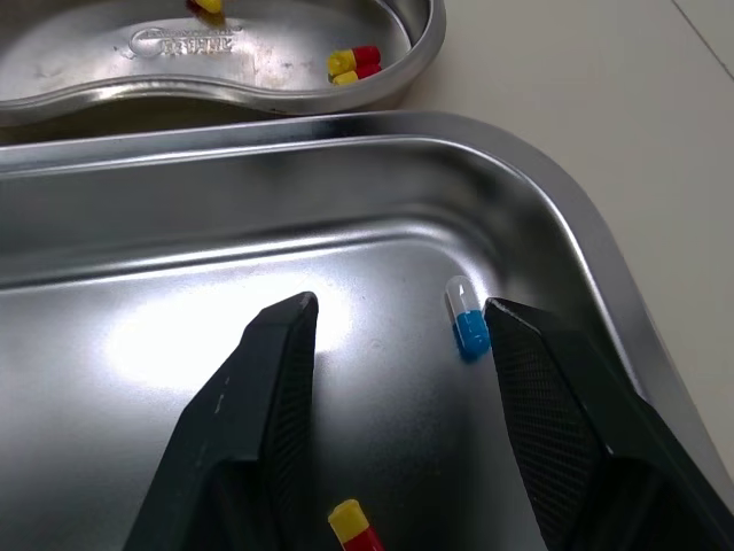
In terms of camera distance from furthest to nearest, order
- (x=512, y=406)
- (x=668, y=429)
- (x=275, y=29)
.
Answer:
(x=275, y=29), (x=512, y=406), (x=668, y=429)

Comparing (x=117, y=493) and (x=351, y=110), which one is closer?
(x=117, y=493)

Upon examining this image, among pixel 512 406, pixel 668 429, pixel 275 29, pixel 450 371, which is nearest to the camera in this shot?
pixel 668 429

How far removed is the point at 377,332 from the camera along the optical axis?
0.122 m

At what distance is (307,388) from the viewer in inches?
3.71

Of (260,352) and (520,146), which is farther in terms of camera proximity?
(520,146)

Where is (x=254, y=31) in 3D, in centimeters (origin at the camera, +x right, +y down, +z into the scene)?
(-4.7, -10.2, 18.2)

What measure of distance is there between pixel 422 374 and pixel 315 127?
71mm

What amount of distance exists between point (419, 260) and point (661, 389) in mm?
67

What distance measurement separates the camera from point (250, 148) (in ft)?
0.368

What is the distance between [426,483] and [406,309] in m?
0.045

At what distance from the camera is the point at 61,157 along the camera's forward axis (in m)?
0.109

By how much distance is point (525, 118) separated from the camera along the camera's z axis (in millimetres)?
169

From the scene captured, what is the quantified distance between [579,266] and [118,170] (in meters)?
0.115

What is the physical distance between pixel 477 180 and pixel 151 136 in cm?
8.6

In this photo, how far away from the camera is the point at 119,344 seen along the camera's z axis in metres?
0.114

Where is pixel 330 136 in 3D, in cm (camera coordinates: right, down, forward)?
(-1.0, -3.8, 11.7)

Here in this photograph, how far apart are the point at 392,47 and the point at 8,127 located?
130 millimetres

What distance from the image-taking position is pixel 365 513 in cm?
10.1

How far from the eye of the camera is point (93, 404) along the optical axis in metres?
0.107

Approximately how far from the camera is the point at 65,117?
12.5 cm

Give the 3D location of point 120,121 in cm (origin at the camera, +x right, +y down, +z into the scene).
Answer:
(-7.4, -4.8, 13.3)

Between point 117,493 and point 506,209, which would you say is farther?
point 506,209
